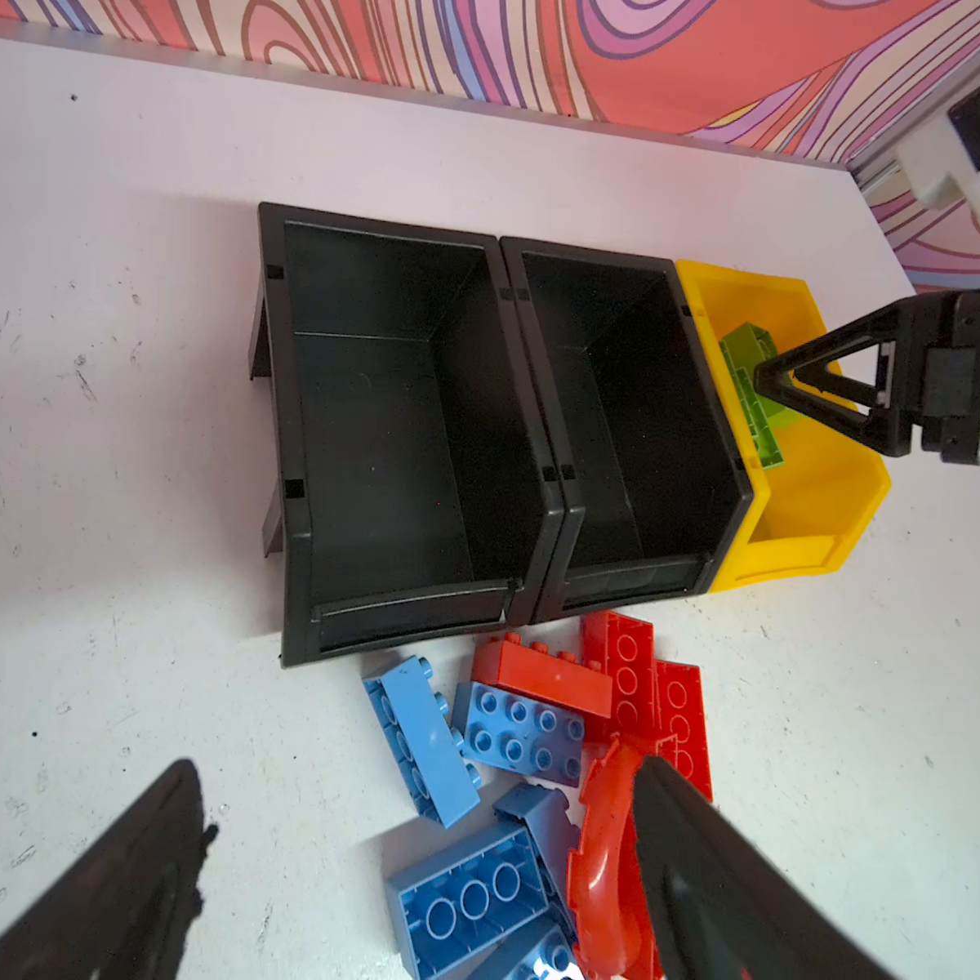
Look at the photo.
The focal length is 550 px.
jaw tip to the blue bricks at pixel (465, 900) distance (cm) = 18.8
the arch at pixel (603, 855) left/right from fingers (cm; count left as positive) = -7.9
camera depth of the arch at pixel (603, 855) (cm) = 23.1
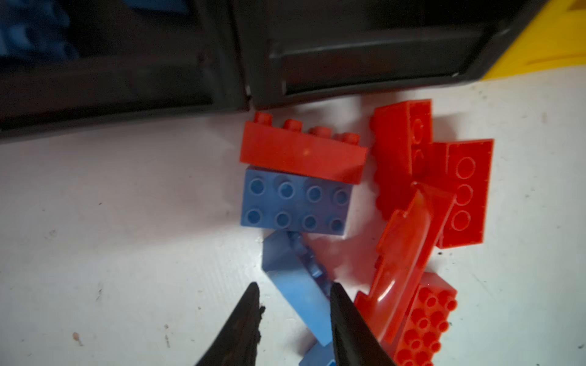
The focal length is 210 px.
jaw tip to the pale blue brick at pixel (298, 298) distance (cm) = 2.2
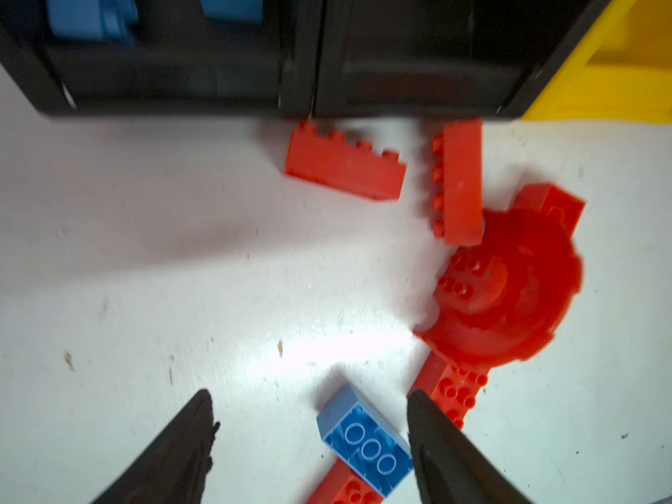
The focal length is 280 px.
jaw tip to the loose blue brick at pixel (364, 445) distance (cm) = 11.5
